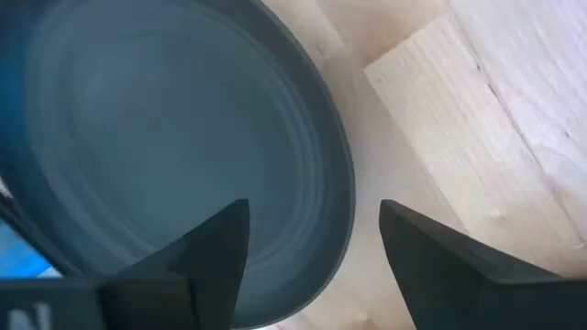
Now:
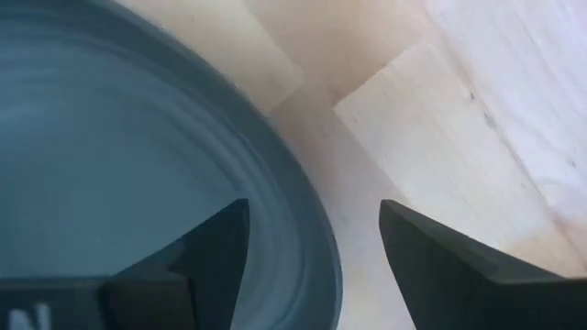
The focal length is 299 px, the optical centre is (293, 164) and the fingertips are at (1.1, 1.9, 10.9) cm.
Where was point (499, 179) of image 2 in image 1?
[500, 143]
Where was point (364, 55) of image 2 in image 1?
[392, 29]
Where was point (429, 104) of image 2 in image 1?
[442, 72]
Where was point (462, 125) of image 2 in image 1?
[469, 92]
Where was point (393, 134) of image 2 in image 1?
[410, 95]
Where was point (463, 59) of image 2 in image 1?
[472, 36]
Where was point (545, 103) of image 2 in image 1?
[542, 78]
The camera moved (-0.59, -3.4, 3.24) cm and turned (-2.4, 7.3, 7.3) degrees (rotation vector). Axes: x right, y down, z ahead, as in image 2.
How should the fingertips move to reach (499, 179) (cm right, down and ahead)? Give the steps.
Same point in image 1: (500, 143)
Lens distortion: small
Corrected for the turn = (500, 143) rotated by (2.4, -7.3, -7.3) degrees = (444, 110)
Disparity in y = 110 - 179 = -69 px
Pixels from centre = 110 - 164 = -54 px
Depth = (focal length * move down - pixels from centre * move ahead) / disparity = (299 * (-3.4) - (-54) * 3.24) / (-69) = (-1016.6 - (-174.96)) / (-69) = -841.64 / (-69) = 12.2 cm
Right of the camera = (x - centre x) * depth / focal length = (499 - 293) * 12.2 / 299 = 8.4 cm
Down from the camera = (y - centre y) * depth / focal length = (179 - 164) * 12.2 / 299 = 0.6 cm
From the fingertips = (right, down, depth) - fingertips = (8.4, 0.6, 12.2) - (1.1, 1.9, 10.9) = (7.3, -1.3, 1.3) cm
Between the fingers? no
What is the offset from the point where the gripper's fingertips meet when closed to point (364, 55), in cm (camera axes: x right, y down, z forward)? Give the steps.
Same point in image 1: (392, 29)
Lens distortion: small
Corrected for the turn = (392, 29) rotated by (2.4, -7.3, -7.3) degrees = (335, 9)
Disparity in y = 9 - 55 = -46 px
Pixels from centre = 9 - 164 = -155 px
Depth = (focal length * move down - pixels from centre * move ahead) / disparity = (299 * (-3.4) - (-155) * 3.24) / (-46) = (-1016.6 - (-502.2)) / (-46) = -514.4 / (-46) = 11.2 cm
Right of the camera = (x - centre x) * depth / focal length = (364 - 293) * 11.2 / 299 = 2.7 cm
Down from the camera = (y - centre y) * depth / focal length = (55 - 164) * 11.2 / 299 = -4.1 cm
From the fingertips = (right, down, depth) - fingertips = (2.7, -4.1, 11.2) - (1.1, 1.9, 10.9) = (1.6, -6.0, 0.3) cm
Between the fingers? no
